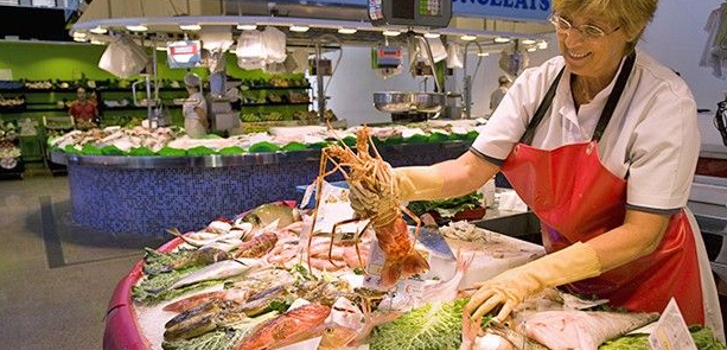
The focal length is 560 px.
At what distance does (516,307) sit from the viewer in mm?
1480

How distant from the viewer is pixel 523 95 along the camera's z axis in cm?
191

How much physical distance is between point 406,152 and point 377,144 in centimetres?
62

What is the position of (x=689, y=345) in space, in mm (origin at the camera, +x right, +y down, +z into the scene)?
(699, 366, 1194)

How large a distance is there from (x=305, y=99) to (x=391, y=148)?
9665mm

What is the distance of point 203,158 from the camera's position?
650 centimetres

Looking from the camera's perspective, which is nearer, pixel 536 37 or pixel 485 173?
pixel 485 173

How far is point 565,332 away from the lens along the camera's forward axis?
137 centimetres

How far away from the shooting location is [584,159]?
5.47ft

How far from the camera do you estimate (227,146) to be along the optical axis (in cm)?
668

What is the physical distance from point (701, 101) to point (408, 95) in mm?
7305

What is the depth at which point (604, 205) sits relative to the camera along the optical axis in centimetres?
166

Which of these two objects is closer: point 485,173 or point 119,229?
point 485,173

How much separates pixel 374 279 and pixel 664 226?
32.5 inches

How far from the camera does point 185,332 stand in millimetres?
1507

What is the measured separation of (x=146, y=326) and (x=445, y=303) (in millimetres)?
890

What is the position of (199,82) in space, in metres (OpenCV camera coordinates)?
(-2.38, -1.34, 8.19)

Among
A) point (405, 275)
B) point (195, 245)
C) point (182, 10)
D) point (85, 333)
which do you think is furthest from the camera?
point (182, 10)

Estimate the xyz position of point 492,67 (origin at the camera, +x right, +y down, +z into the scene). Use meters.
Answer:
(3.29, -2.75, 14.24)

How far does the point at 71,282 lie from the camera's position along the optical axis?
5426 millimetres

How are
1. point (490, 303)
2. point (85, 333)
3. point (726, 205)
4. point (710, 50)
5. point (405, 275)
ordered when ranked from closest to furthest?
point (490, 303) < point (405, 275) < point (726, 205) < point (85, 333) < point (710, 50)

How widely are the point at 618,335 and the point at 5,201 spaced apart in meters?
11.0

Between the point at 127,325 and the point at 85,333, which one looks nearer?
the point at 127,325
